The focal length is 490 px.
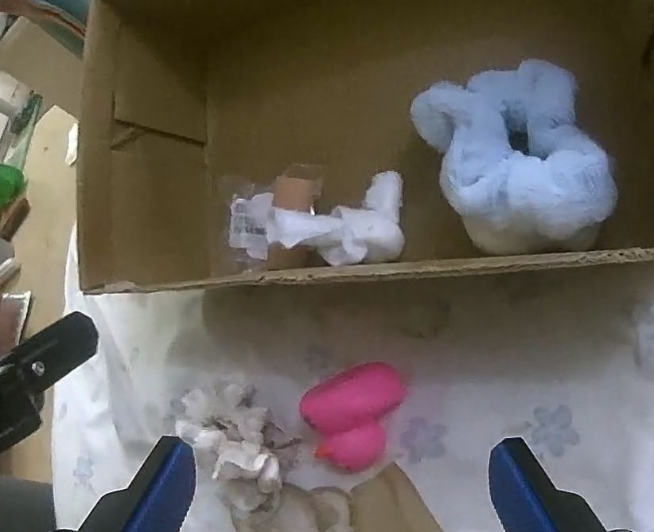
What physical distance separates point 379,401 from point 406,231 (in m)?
0.090

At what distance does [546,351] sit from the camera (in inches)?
7.86

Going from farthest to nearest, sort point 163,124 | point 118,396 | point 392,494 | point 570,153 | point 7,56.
point 7,56, point 118,396, point 163,124, point 392,494, point 570,153

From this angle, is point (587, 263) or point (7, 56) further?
point (7, 56)

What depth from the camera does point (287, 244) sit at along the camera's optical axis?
0.768ft

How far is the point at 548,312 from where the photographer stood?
20.6cm

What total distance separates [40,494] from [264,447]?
0.263 metres

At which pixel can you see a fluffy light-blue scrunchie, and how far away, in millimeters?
[517, 174], 180 millimeters

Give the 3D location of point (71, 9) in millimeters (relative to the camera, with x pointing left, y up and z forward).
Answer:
(329, 339, 508)

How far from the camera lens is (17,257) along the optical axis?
63.55 inches

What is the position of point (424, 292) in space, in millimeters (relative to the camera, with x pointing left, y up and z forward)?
(-48, -13, 240)

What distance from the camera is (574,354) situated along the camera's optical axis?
19.2 centimetres

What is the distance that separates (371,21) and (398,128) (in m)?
0.073

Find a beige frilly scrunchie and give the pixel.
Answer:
[235, 444]

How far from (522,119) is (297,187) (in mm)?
124

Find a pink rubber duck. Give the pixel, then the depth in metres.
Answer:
(358, 412), 0.199 metres

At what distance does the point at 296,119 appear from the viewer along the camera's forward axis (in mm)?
289

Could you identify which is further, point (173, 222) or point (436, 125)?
point (173, 222)

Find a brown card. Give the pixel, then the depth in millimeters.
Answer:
(297, 190), 264 millimeters

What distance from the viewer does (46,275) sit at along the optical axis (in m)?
1.415

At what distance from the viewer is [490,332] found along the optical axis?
0.710 feet
